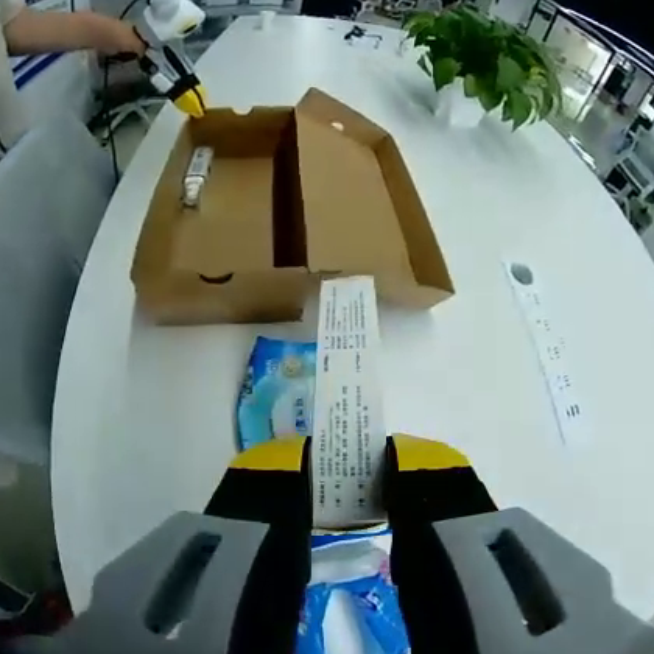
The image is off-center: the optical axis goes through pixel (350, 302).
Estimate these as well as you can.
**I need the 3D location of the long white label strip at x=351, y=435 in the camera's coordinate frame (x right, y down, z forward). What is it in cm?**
[0.0, 5.0, 10.8]

